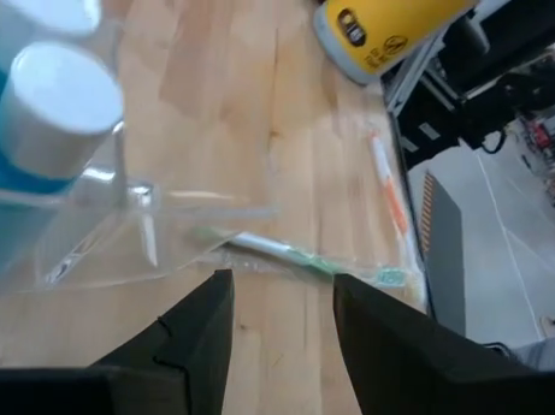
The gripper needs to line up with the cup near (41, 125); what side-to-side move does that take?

4.9 cm left

